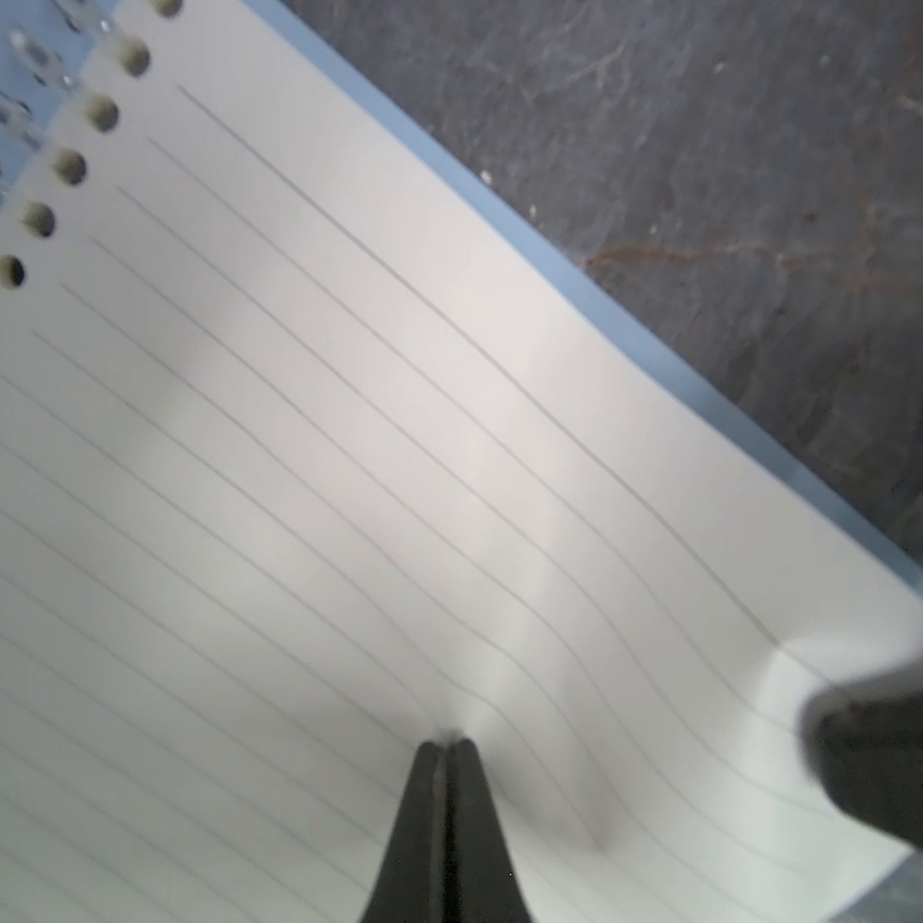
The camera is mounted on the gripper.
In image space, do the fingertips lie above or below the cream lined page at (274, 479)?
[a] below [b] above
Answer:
[a] below
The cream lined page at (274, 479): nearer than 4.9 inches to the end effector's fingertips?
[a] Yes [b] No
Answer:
[a] Yes
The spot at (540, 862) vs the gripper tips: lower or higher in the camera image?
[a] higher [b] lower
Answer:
[b] lower
